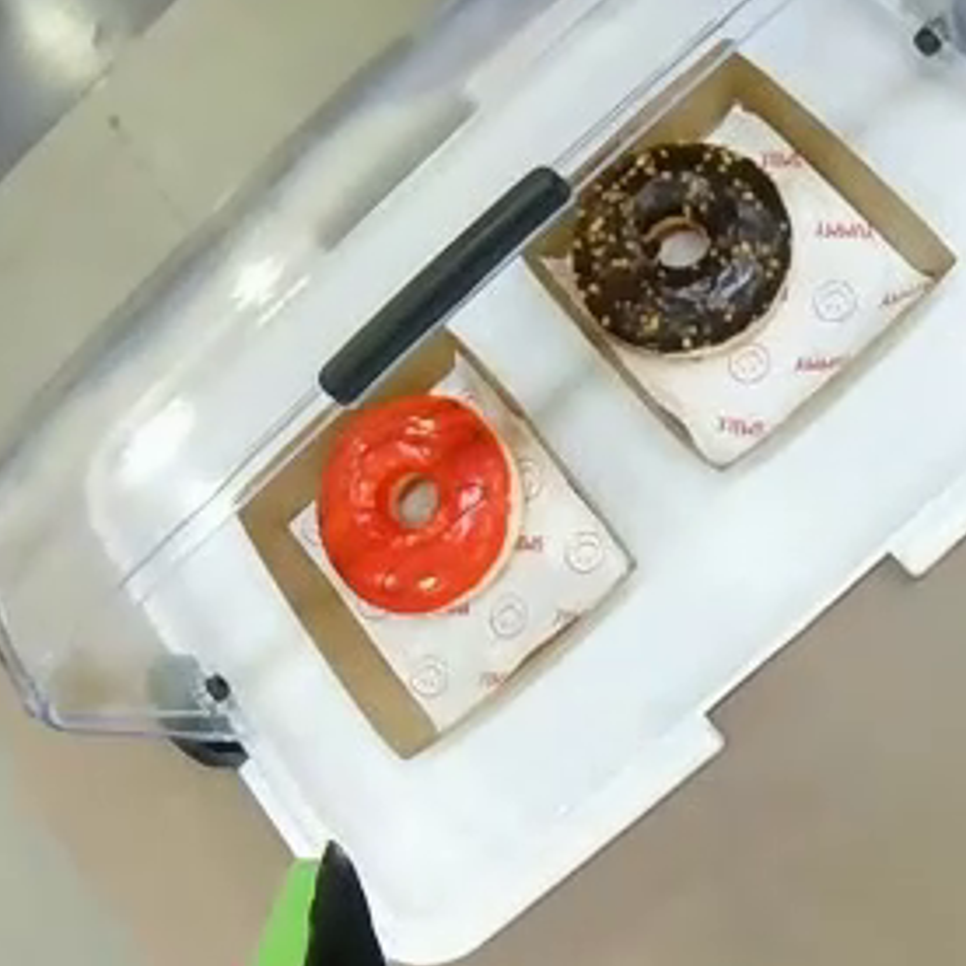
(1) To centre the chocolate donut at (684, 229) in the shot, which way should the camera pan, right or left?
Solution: right
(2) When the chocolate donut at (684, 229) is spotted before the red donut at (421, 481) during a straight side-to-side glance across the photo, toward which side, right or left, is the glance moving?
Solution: left
